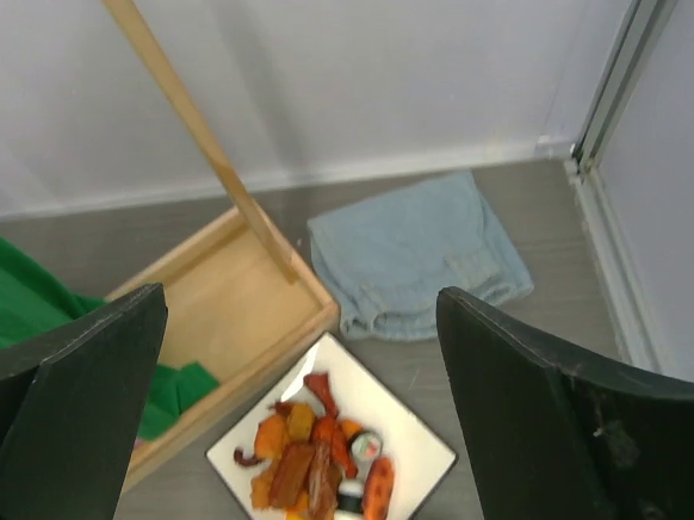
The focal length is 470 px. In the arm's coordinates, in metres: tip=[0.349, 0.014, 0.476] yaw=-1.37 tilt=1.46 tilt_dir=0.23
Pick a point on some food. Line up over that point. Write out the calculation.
Food: at (377, 495)
Going straight down, the gripper lands at: (392, 470)
Error right in the image: about -0.017 m
Error up in the image: about -0.025 m
Image right, in the arm's axes = (cos(yaw), sin(yaw)) = (cos(-1.37), sin(-1.37)) = (0.199, -0.980)
Image up, in the arm's axes = (-sin(yaw), cos(yaw)) = (0.980, 0.199)
Move = error right * image right + error up * image up = -0.017 * (0.199, -0.980) + (-0.025) * (0.980, 0.199) = (-0.028, 0.012) m
New position = tip + move = (0.349, 0.014) + (-0.028, 0.012) = (0.321, 0.026) m
Distance to move = sqrt((-0.028)^2 + 0.012^2) = 0.030 m
Lined up before the move (within 0.02 m)? 0.030 >= 0.02, so no
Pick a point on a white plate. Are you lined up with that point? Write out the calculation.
White plate: at (422, 457)
Going straight down, the gripper lands at: (392, 470)
Error right in the image: about 0.033 m
Error up in the image: about 0.014 m
Image right, in the arm's axes = (cos(yaw), sin(yaw)) = (cos(-1.37), sin(-1.37)) = (0.199, -0.980)
Image up, in the arm's axes = (-sin(yaw), cos(yaw)) = (0.980, 0.199)
Move = error right * image right + error up * image up = 0.033 * (0.199, -0.980) + 0.014 * (0.980, 0.199) = (0.020, -0.030) m
New position = tip + move = (0.349, 0.014) + (0.020, -0.030) = (0.369, -0.016) m
Distance to move = sqrt(0.020^2 + (-0.030)^2) = 0.036 m
Lined up (within 0.02 m)? 0.036 >= 0.02, so no
